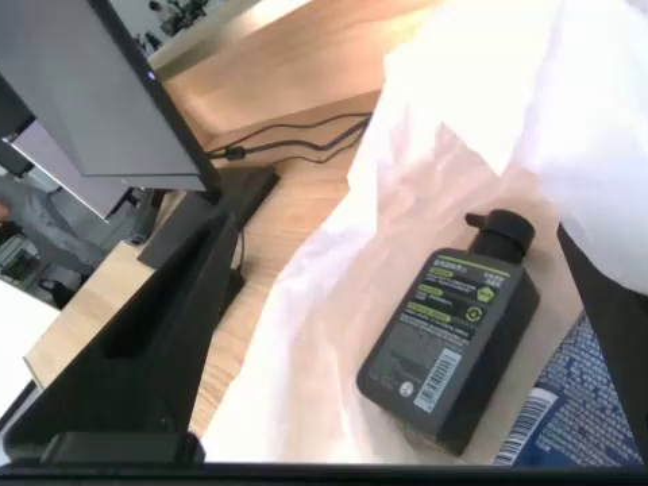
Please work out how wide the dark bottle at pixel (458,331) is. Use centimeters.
That'd be about 7.0 centimeters.
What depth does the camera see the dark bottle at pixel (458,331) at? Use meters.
It's about 0.241 meters away.
